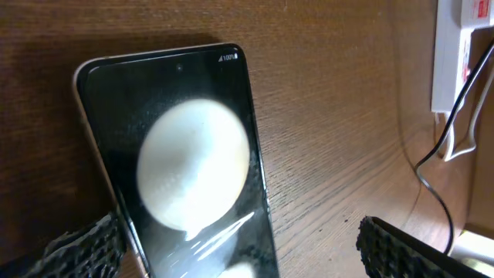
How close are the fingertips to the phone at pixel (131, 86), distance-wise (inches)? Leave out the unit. 2.6
